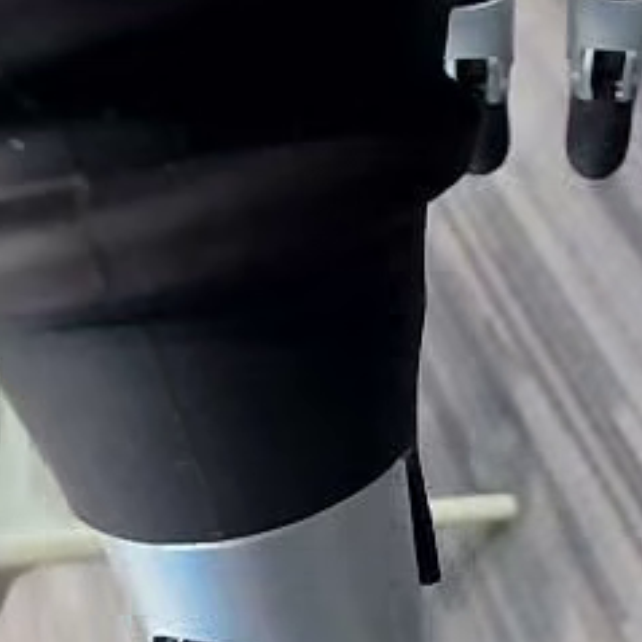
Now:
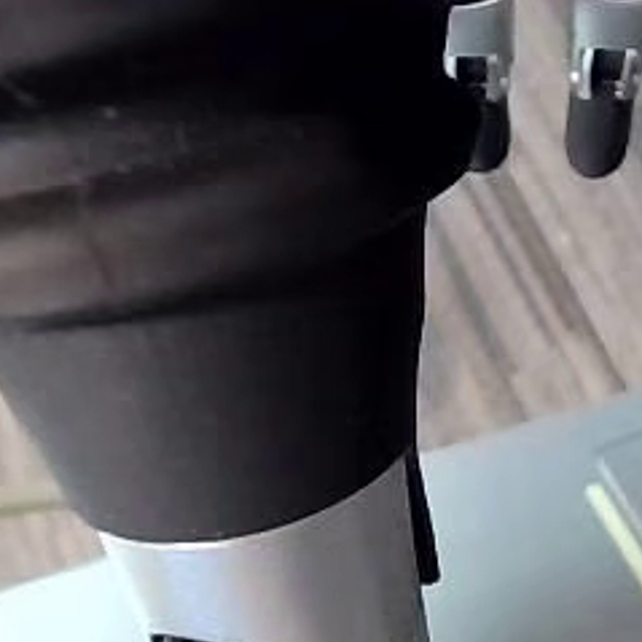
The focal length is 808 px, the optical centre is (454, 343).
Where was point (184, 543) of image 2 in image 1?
on the gripper
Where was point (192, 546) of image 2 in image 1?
on the gripper
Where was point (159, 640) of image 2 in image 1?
on the gripper
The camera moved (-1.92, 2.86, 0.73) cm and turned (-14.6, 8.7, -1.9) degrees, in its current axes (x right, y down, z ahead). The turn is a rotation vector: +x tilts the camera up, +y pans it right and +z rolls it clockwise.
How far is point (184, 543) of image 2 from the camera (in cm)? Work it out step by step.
Match in image 1: it moves with the camera, so can't triangulate
Estimated depth ≈ 6.6 cm
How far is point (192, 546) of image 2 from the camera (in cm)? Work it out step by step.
Match in image 1: it moves with the camera, so can't triangulate
Estimated depth ≈ 6.6 cm
